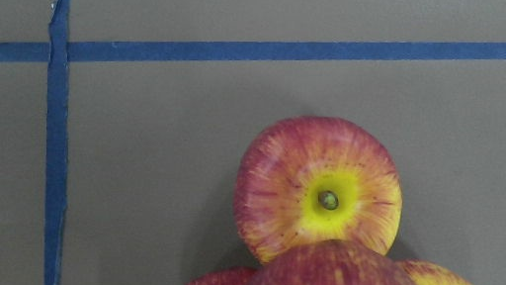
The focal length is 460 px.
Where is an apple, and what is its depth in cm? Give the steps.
Pixel: (319, 180)
Opposite edges: (234, 193), (398, 180)
Size in the image = sqrt((398 - 234)**2 + (193 - 180)**2) = 165 px
True size ~ 6.7 cm
Distance = focal length * true size / size in the image = 460 * 6.7 / 165 = 18.7 cm
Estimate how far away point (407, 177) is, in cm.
24.1
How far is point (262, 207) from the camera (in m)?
0.178
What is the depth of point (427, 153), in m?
0.244
